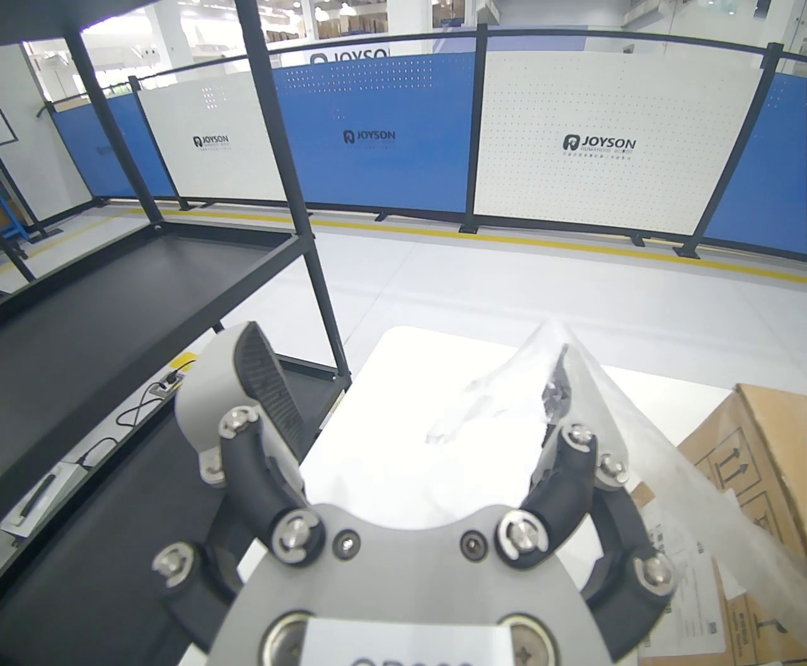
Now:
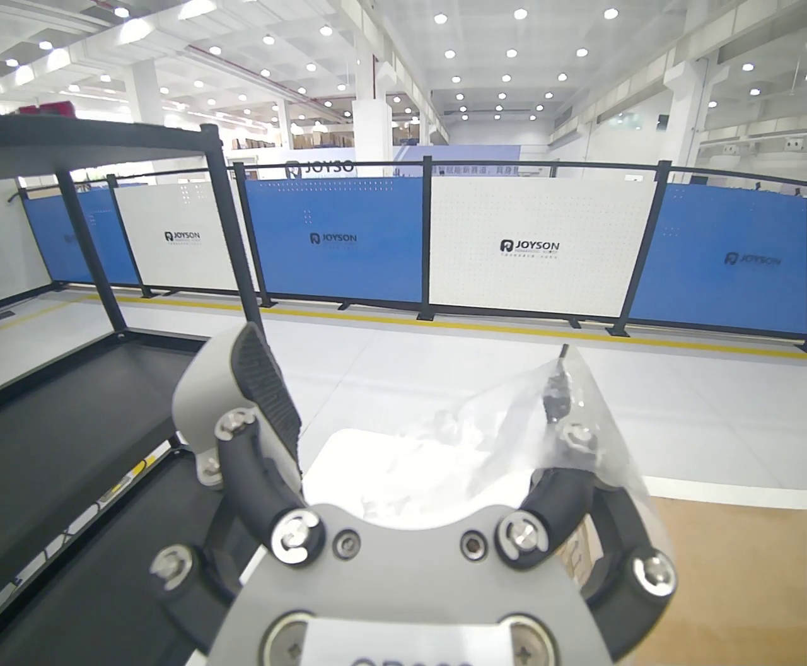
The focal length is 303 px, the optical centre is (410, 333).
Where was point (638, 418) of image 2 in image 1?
[699, 345]
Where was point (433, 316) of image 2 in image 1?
[477, 229]
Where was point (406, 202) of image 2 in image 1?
[453, 92]
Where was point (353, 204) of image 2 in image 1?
[392, 91]
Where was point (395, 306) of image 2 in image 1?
[436, 216]
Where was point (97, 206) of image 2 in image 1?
[123, 113]
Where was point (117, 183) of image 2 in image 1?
[139, 85]
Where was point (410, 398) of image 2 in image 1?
[451, 313]
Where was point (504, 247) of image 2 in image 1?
[568, 144]
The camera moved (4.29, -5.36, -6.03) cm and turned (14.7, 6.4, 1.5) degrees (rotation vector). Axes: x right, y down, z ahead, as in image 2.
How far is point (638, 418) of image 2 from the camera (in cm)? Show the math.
In image 1: (699, 345)
Lens distortion: too large to triangulate
Depth by eye ≈ 145.0 cm
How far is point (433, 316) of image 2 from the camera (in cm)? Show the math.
In image 1: (477, 229)
Lens distortion: small
With the camera's turn undone = (477, 229) rotated by (-14.7, -6.4, -1.5) degrees = (438, 310)
Disparity in y = 310 − 316 = -6 px, too small to triangulate
Depth by eye ≈ 260.0 cm
